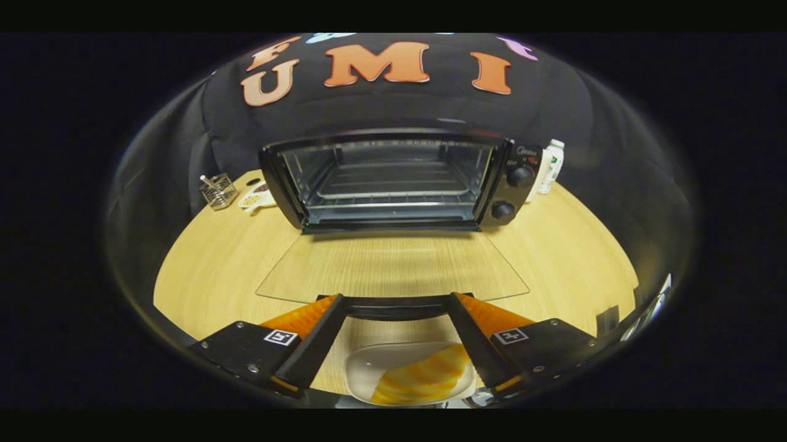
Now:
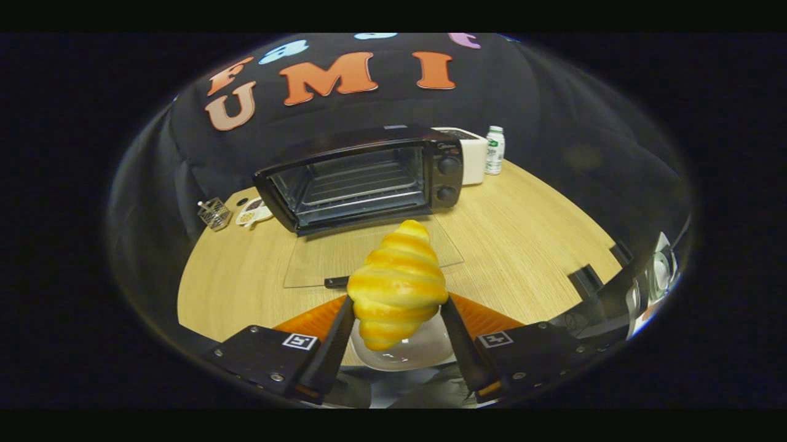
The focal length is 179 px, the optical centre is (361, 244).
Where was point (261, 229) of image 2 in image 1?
[263, 217]
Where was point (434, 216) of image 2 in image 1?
[477, 235]
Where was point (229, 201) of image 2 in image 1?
[239, 179]
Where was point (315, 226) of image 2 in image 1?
[328, 226]
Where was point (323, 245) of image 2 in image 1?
[333, 251]
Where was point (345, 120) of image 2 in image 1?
[382, 112]
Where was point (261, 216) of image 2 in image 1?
[267, 201]
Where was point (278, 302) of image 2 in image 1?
[263, 319]
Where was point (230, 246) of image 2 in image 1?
[227, 230]
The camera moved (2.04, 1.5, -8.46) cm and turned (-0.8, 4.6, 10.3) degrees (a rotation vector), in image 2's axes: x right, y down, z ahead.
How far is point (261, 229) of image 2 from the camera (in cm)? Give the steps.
Match in image 1: (263, 217)
Lens distortion: too large to triangulate
Depth by eye ≈ 36.8 cm
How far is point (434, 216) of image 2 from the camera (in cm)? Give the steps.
Match in image 1: (477, 235)
Lens distortion: too large to triangulate
Depth by eye ≈ 31.1 cm
